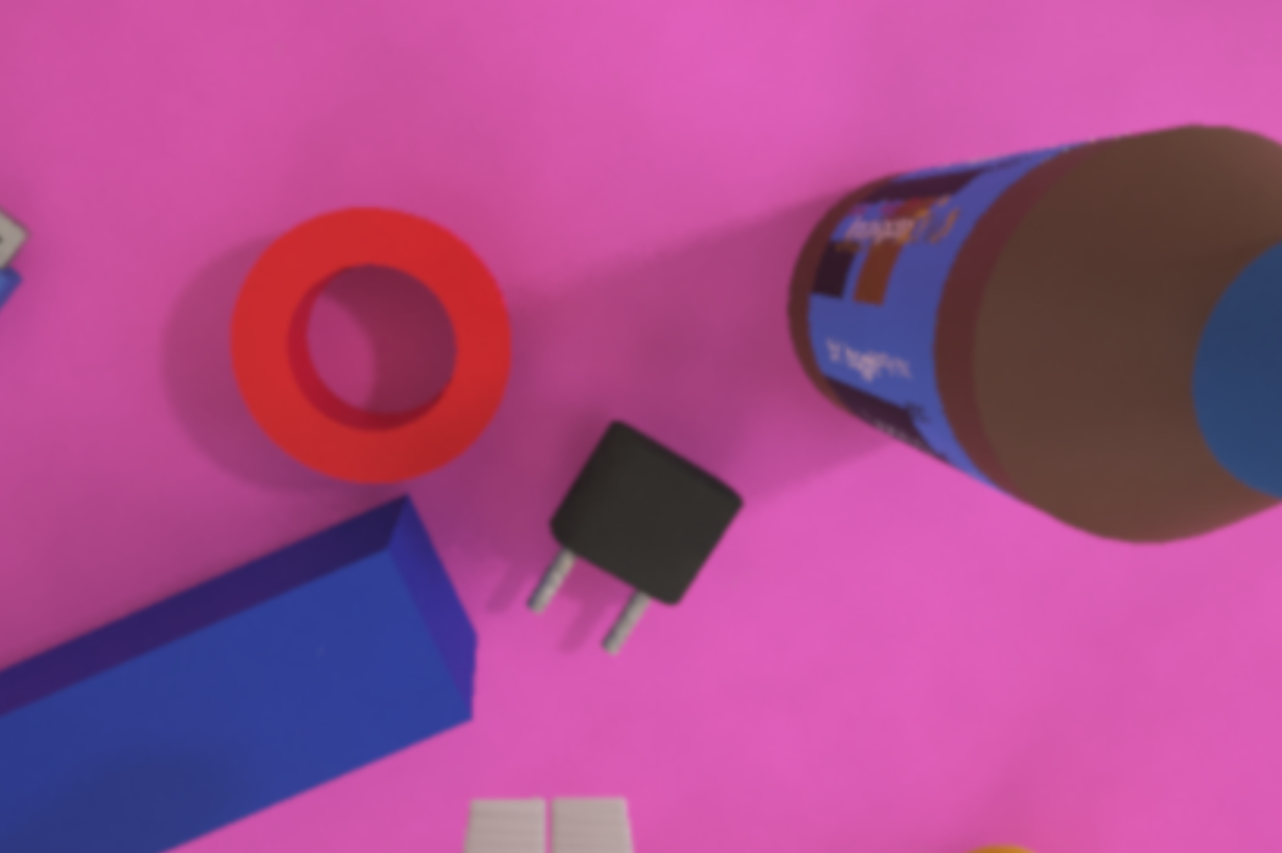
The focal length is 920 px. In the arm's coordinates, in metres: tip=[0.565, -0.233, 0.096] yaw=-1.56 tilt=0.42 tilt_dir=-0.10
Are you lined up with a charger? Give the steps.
Charger: at (637, 525)
Going straight down, the gripper lands at: (527, 559)
Error right in the picture ≈ 0.021 m
Error up in the picture ≈ 0.014 m
Picture right, in the arm's axes = (cos(yaw), sin(yaw)) = (cos(-1.56), sin(-1.56)) = (0.011, -1.000)
Picture up, in the arm's axes = (-sin(yaw), cos(yaw)) = (1.000, 0.011)
Move = error right × picture right + error up × picture up = 0.021 × (0.011, -1.000) + 0.014 × (1.000, 0.011) = (0.014, -0.021) m
New position = tip + move = (0.565, -0.233) + (0.014, -0.021) = (0.579, -0.254) m
Distance to move = √(0.014² + (-0.021)²) = 0.025 m
Lined up (within 0.02 m)? 0.025 ≥ 0.02, so no
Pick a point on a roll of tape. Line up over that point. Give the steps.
Roll of tape: at (296, 381)
Going straight down, the gripper lands at: (527, 559)
Error right in the picture ≈ -0.046 m
Error up in the picture ≈ 0.043 m
Picture right, in the arm's axes = (cos(yaw), sin(yaw)) = (cos(-1.56), sin(-1.56)) = (0.011, -1.000)
Picture up, in the arm's axes = (-sin(yaw), cos(yaw)) = (1.000, 0.011)
Move = error right × picture right + error up × picture up = -0.046 × (0.011, -1.000) + 0.043 × (1.000, 0.011) = (0.042, 0.046) m
New position = tip + move = (0.565, -0.233) + (0.042, 0.046) = (0.607, -0.187) m
Distance to move = √(0.042² + 0.046²) = 0.062 m
Lined up before the move (within 0.02 m)? 0.062 ≥ 0.02, so no
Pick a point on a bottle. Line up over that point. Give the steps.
Bottle: at (1189, 337)
Going straight down, the gripper lands at: (527, 559)
Error right in the picture ≈ 0.069 m
Error up in the picture ≈ 0.060 m
Picture right, in the arm's axes = (cos(yaw), sin(yaw)) = (cos(-1.56), sin(-1.56)) = (0.011, -1.000)
Picture up, in the arm's axes = (-sin(yaw), cos(yaw)) = (1.000, 0.011)
Move = error right × picture right + error up × picture up = 0.069 × (0.011, -1.000) + 0.060 × (1.000, 0.011) = (0.061, -0.068) m
New position = tip + move = (0.565, -0.233) + (0.061, -0.068) = (0.626, -0.301) m
Distance to move = √(0.061² + (-0.068)²) = 0.091 m
Lined up before the move (within 0.02 m)? 0.091 ≥ 0.02, so no
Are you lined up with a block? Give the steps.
Block: at (164, 725)
Going straight down, the gripper lands at: (527, 559)
Error right in the picture ≈ -0.067 m
Error up in the picture ≈ -0.017 m
Picture right, in the arm's axes = (cos(yaw), sin(yaw)) = (cos(-1.56), sin(-1.56)) = (0.011, -1.000)
Picture up, in the arm's axes = (-sin(yaw), cos(yaw)) = (1.000, 0.011)
Move = error right × picture right + error up × picture up = -0.067 × (0.011, -1.000) + (-0.017) × (1.000, 0.011) = (-0.018, 0.067) m
New position = tip + move = (0.565, -0.233) + (-0.018, 0.067) = (0.547, -0.166) m
Distance to move = √((-0.018)² + 0.067²) = 0.069 m
Lined up (within 0.02 m)? 0.069 ≥ 0.02, so no
